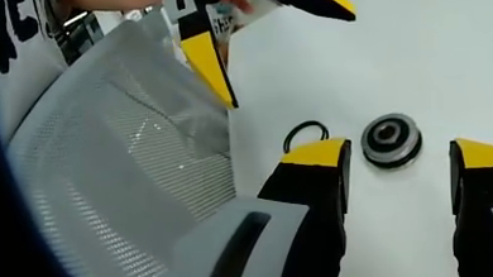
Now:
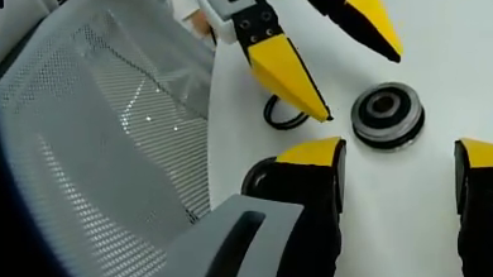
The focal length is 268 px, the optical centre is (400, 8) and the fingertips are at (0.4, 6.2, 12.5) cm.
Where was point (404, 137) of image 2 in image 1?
[406, 158]
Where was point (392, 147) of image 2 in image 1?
[396, 166]
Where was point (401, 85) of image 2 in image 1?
[400, 115]
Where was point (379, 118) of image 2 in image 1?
[384, 143]
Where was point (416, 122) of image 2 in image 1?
[415, 143]
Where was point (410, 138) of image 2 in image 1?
[410, 158]
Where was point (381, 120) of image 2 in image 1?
[385, 145]
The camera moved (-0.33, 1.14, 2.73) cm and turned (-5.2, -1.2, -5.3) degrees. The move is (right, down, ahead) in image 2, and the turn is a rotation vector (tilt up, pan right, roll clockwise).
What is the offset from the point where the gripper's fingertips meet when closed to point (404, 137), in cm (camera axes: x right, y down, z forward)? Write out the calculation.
In image 1: (406, 158)
Lens distortion: too large to triangulate
Depth ≈ 13.2 cm
Right of the camera ≈ 0.2 cm
Down from the camera ≈ 6.9 cm
From the fingertips = (right, down, depth) - fingertips = (0.2, 6.9, 13.2) - (0.4, 6.2, 12.5) = (-0.2, 0.7, 0.7) cm
Would the fingertips close on that exact spot? maybe
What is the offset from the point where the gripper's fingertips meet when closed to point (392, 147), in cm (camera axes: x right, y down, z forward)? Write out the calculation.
In image 1: (396, 166)
Lens distortion: too large to triangulate
Depth ≈ 13.4 cm
Right of the camera ≈ -0.5 cm
Down from the camera ≈ 7.7 cm
From the fingertips = (right, down, depth) - fingertips = (-0.5, 7.7, 13.4) - (0.4, 6.2, 12.5) = (-0.9, 1.5, 0.9) cm
Would the fingertips close on that exact spot? maybe
